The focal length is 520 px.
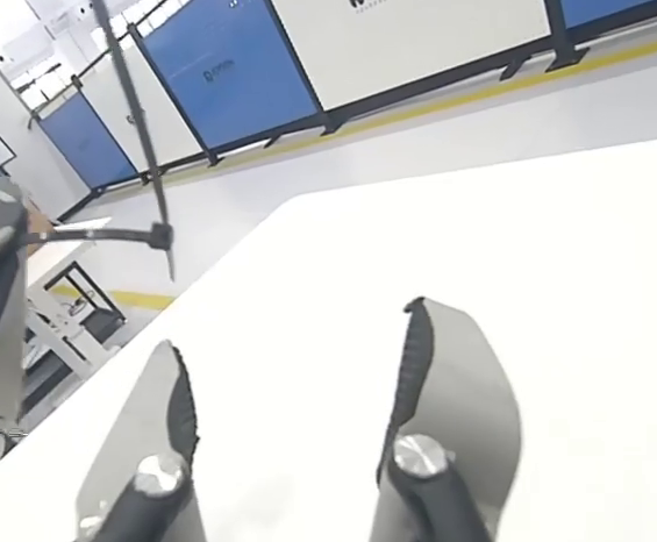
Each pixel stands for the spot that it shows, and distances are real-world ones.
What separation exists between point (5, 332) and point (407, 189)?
49.3 cm

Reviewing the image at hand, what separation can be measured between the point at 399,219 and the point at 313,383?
0.211 m

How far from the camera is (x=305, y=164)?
10.441ft

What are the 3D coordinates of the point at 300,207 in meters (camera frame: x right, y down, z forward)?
(-0.037, -0.074, 0.680)

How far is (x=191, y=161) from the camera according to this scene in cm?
448.9

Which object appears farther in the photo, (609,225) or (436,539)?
(609,225)

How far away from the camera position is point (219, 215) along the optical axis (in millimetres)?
3231

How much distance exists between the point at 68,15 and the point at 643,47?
15.994ft

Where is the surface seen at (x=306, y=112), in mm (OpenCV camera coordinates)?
(-153, -1009, 3606)

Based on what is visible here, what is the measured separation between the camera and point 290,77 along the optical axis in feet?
11.470

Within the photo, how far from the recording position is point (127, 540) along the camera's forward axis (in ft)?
0.226

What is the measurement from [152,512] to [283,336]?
389 millimetres

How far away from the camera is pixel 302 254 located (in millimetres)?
571

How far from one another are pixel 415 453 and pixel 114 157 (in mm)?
5234

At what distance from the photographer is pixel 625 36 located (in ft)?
7.957

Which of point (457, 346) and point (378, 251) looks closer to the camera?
point (457, 346)

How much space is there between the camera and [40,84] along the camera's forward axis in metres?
4.855

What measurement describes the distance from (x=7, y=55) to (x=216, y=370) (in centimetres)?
561.9

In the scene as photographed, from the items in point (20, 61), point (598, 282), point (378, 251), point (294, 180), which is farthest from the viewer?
point (20, 61)

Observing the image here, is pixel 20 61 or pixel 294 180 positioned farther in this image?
pixel 20 61

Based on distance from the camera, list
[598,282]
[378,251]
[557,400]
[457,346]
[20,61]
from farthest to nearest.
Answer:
[20,61]
[378,251]
[598,282]
[557,400]
[457,346]

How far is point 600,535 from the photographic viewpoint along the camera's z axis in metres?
0.208

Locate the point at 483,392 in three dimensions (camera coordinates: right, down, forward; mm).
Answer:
(28, 23, 94)
